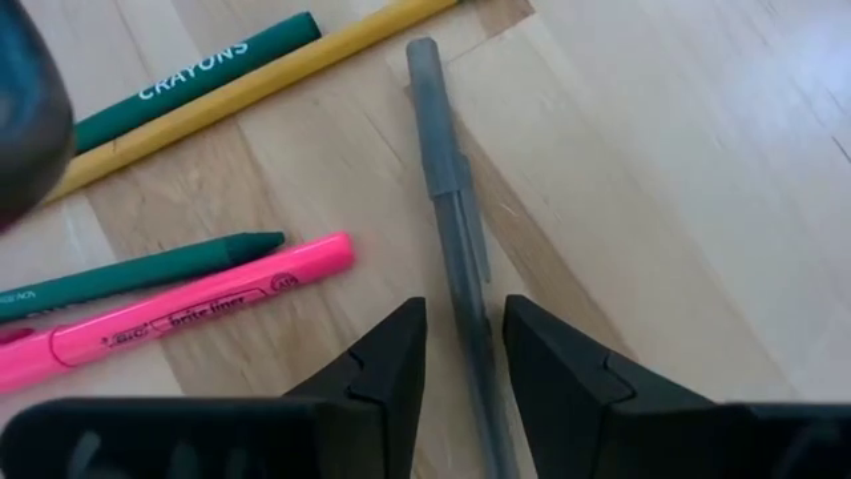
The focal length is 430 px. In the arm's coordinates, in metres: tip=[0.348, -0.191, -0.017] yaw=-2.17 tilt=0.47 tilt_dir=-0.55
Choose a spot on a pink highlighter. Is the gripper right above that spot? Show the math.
Pink highlighter: pixel (201, 313)
Where the gripper would land: (468, 319)
Error right in the image ≈ -0.060 m
Error up in the image ≈ 0.003 m
Image right, in the arm's axes = (cos(yaw), sin(yaw)) = (cos(-2.17), sin(-2.17)) = (-0.564, -0.826)
Image up, in the arm's axes = (-sin(yaw), cos(yaw)) = (0.826, -0.564)
Move = error right · image right + error up · image up = -0.060 · (-0.564, -0.826) + 0.003 · (0.826, -0.564) = (0.036, 0.048) m
New position = tip + move = (0.348, -0.191) + (0.036, 0.048) = (0.384, -0.143) m
Distance to move = √(0.036² + 0.048²) = 0.060 m
Lined up (within 0.02 m)? 0.060 ≥ 0.02, so no
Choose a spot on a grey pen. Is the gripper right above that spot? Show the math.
Grey pen: pixel (446, 200)
Where the gripper would land: (468, 319)
Error right in the image ≈ -0.006 m
Error up in the image ≈ 0.028 m
Image right, in the arm's axes = (cos(yaw), sin(yaw)) = (cos(-2.17), sin(-2.17)) = (-0.564, -0.826)
Image up, in the arm's axes = (-sin(yaw), cos(yaw)) = (0.826, -0.564)
Move = error right · image right + error up · image up = -0.006 · (-0.564, -0.826) + 0.028 · (0.826, -0.564) = (0.027, -0.011) m
New position = tip + move = (0.348, -0.191) + (0.027, -0.011) = (0.375, -0.202) m
Distance to move = √(0.027² + (-0.011)²) = 0.029 m
Lined up (within 0.02 m)? 0.029 ≥ 0.02, so no
